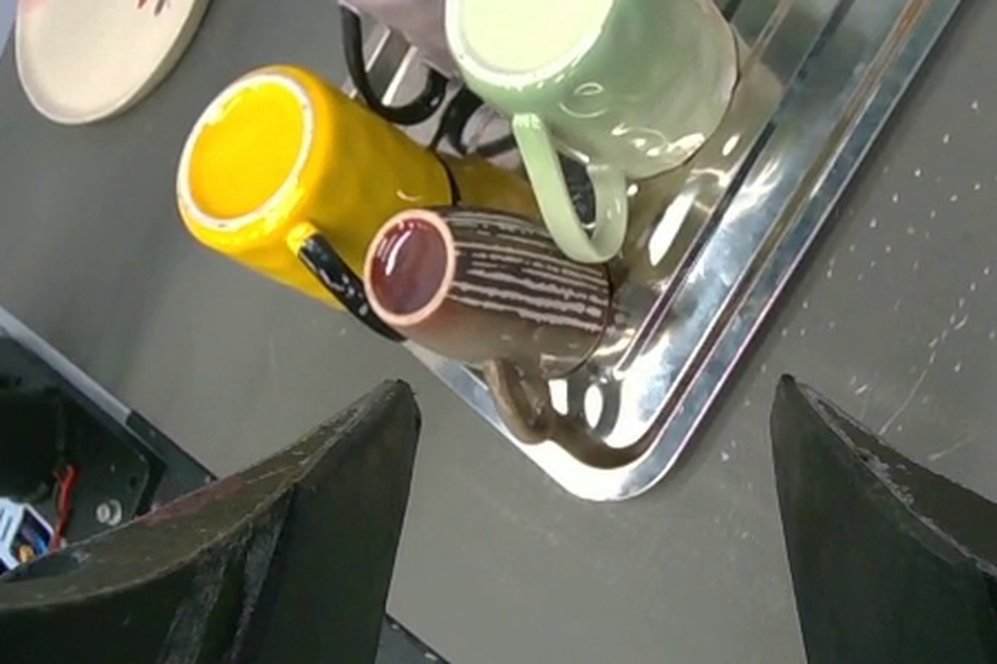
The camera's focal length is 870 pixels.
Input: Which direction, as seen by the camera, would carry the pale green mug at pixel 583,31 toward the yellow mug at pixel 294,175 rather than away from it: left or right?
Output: left
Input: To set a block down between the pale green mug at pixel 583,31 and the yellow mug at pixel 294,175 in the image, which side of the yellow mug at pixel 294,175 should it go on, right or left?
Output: right
